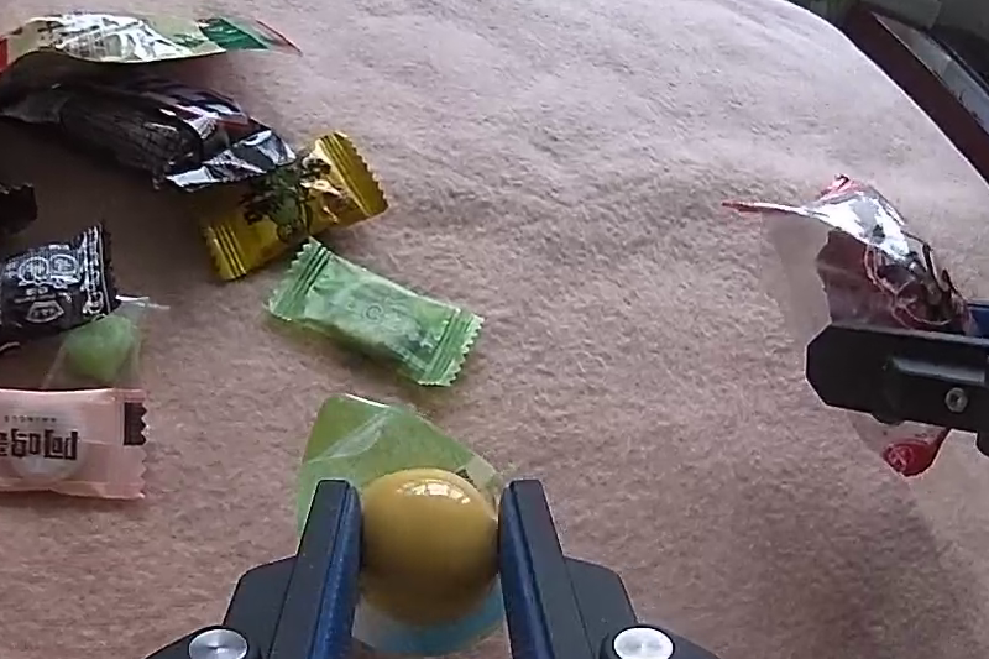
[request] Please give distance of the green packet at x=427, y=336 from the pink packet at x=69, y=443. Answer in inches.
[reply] Estimated: 3.3 inches.
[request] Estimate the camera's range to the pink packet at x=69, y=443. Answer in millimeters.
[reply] Estimated at 134 millimeters.
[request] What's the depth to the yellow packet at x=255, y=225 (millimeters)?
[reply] Approximately 185 millimeters.
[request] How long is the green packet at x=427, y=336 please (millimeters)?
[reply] 47 millimeters, roughly.
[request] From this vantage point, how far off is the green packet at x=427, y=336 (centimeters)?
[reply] About 17.8 centimeters.
